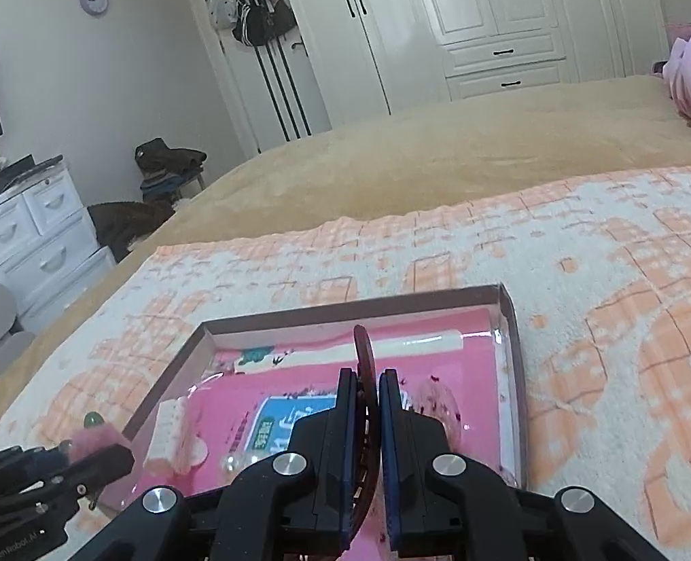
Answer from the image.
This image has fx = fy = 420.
**Compute the depth of the white clip seen at x=171, y=431 in camera coordinates. Give it in m.**
0.28m

**Quick one: depth of the shallow box seen at x=514, y=350? Give it in m.**
0.26m

**What's the z-distance of the spot at pixel x=98, y=209 from the camera? Give it in m.**
1.60m

**What's the depth of the spot at pixel x=489, y=75 in this frame? Give it in m.**
2.21m

**How far away does the spot at pixel x=471, y=55 sit from the point where this was shot? Give it in m.**
2.17m

**Estimate, in the real 3D scene, the distance from the white clip seen at x=171, y=431 to the spot at pixel x=121, y=54. Give it in m.**
2.72m

**Can you tell how far the spot at pixel x=460, y=123 is from the camera? Give it in m.**
1.08m

**Find the depth of the spot at pixel x=121, y=54. Give it in m.**
2.10m

